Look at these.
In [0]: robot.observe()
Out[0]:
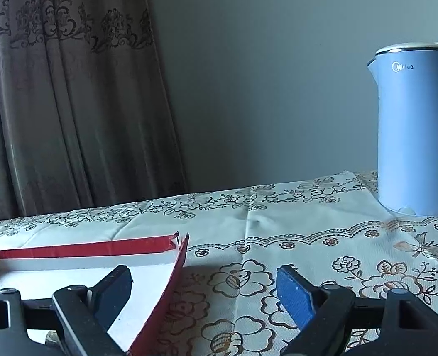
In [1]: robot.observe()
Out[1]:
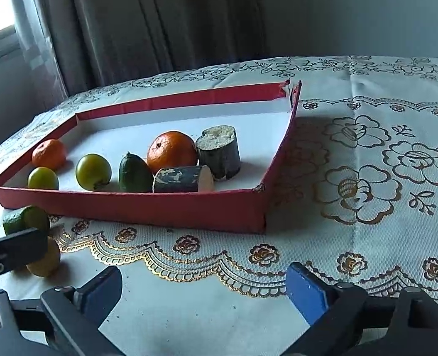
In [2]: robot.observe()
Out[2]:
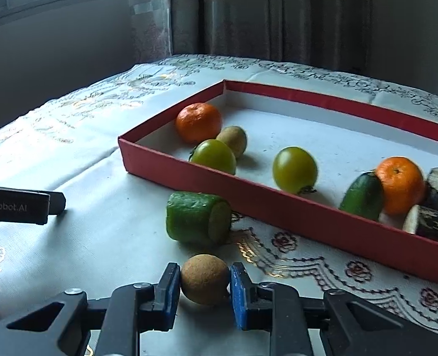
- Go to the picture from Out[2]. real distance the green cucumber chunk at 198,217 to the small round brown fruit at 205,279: 5.9 cm.
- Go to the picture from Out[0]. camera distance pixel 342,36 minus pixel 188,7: -22.7 cm.
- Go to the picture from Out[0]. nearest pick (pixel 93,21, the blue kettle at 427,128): The blue kettle at 427,128.
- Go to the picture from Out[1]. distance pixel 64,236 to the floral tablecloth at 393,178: 26.8 cm.
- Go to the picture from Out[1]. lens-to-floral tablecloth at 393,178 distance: 20.8 cm.
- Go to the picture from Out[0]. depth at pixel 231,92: 118.7 cm.
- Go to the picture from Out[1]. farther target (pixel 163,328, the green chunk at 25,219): The green chunk at 25,219.
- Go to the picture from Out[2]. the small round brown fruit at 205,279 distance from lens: 12.6 cm.
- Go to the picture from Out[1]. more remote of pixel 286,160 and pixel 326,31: Pixel 326,31.
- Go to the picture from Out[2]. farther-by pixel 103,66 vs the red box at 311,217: 66.5 cm.
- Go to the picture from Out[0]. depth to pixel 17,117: 75.1 cm.
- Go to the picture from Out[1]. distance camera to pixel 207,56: 109.6 cm.
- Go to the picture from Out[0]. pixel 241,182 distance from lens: 126.6 cm.
